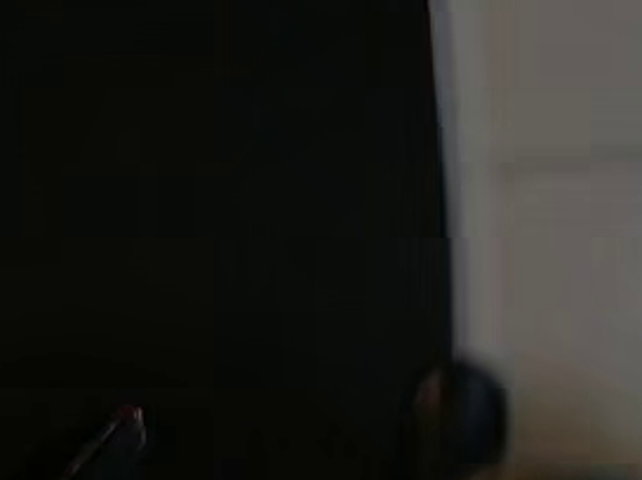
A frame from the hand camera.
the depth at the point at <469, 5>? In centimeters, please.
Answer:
63.4 cm.
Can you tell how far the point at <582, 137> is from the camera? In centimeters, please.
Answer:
Roughly 63.2 cm from the viewpoint.
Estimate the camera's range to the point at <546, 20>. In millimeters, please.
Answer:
The point at <546, 20> sits about 635 mm away.
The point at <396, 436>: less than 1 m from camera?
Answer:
yep
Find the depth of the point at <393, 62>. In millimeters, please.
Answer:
619 mm from the camera.
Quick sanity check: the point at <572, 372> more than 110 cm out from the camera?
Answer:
nope
